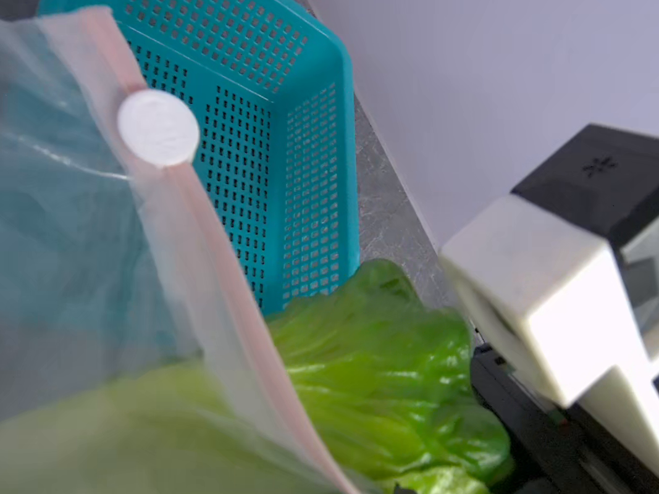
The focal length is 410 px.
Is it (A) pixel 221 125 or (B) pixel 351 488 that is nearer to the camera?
(B) pixel 351 488

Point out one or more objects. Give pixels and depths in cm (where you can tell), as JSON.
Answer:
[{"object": "teal basket", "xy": [243, 108], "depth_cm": 52.0}, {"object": "chinese cabbage", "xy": [390, 378]}]

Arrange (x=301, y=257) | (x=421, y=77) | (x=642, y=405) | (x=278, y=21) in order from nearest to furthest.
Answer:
1. (x=642, y=405)
2. (x=301, y=257)
3. (x=278, y=21)
4. (x=421, y=77)

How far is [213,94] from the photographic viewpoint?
50.1cm

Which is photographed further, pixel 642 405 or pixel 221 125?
pixel 221 125

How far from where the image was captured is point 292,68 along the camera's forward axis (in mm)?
517

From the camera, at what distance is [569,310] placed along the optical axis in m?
0.073

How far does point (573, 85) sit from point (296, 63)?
347 mm

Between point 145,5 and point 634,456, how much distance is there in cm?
51.6

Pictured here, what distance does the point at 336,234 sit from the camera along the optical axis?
42.1 cm

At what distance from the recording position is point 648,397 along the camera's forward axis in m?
0.083

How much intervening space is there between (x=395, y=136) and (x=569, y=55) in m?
0.273

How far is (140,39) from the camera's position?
470mm

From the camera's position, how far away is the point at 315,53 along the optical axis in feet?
1.650

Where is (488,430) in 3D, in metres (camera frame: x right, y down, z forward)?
(0.043, 0.046, 0.105)

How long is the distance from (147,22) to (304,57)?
0.160 metres

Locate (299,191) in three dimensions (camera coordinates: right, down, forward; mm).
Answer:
(-30, -57, 481)

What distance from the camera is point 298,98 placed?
1.744 feet
